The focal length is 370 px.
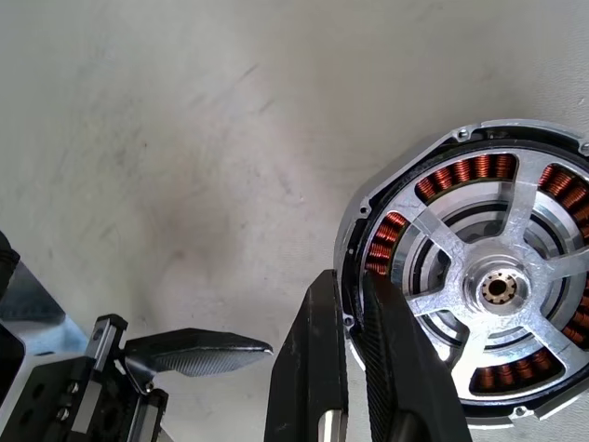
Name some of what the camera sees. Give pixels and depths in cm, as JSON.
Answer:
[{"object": "motor housing", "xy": [466, 173], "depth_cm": 9.4}, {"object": "silver spoked disc", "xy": [435, 235], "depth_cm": 9.6}]

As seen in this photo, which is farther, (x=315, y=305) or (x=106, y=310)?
(x=106, y=310)

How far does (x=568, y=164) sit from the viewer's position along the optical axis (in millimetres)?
88

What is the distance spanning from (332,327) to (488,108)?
0.375 ft

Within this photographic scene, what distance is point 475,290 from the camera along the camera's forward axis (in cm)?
9.3

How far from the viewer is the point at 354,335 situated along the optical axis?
0.10 m

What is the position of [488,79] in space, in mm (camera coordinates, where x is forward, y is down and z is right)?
(140, -54, 74)

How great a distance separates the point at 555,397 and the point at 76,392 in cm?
15.9

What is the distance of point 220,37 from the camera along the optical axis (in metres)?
0.18

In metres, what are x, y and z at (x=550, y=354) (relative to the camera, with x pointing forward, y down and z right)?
(0.097, 0.036, 0.068)

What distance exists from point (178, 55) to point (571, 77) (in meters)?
0.17

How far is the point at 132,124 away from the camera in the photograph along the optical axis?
20.1 cm

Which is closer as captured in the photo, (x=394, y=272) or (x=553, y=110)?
(x=394, y=272)

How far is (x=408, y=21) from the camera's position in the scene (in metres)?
0.15

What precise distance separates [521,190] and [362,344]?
2.23 inches

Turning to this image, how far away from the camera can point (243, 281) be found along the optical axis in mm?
181

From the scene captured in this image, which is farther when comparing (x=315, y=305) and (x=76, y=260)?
(x=76, y=260)

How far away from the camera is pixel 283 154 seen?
0.561 feet
